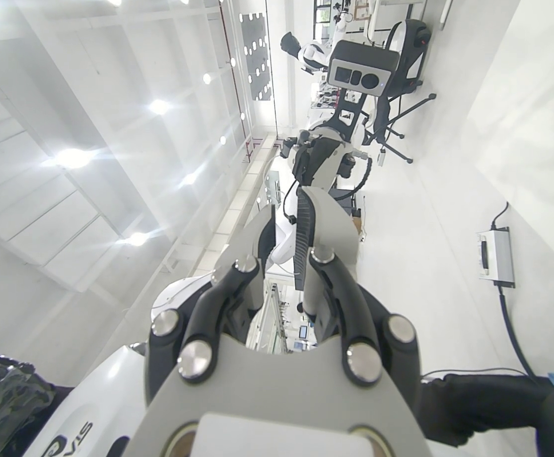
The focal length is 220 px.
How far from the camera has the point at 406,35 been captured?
6.241 feet

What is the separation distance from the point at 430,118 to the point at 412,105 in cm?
49.4

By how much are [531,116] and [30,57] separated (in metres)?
4.24

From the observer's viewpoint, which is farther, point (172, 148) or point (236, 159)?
point (236, 159)

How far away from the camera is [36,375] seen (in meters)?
0.46

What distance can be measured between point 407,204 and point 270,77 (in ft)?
18.80

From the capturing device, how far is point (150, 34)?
3415 millimetres

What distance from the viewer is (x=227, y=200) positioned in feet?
20.69

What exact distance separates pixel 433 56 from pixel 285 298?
206.36 inches

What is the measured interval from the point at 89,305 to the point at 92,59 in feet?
11.68

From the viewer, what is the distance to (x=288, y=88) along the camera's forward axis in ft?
19.61

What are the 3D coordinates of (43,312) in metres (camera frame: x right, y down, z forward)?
(-3.026, 1.058, 3.091)

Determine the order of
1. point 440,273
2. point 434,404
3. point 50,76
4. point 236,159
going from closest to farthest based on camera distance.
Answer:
point 434,404 → point 440,273 → point 50,76 → point 236,159

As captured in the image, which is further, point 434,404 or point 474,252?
point 474,252

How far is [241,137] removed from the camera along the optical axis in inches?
259.45

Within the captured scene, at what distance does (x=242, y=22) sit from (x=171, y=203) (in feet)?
16.52

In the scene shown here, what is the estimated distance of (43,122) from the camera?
264.7 cm

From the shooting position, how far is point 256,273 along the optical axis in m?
0.09

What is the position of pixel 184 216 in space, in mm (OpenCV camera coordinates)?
(-2068, -311, 4979)

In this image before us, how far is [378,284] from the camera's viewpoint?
3.23 m

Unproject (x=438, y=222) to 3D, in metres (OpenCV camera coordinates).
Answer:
(1.270, -0.056, 1.716)

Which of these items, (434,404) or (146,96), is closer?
(434,404)

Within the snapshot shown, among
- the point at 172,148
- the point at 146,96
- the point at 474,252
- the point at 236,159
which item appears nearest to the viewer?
the point at 474,252
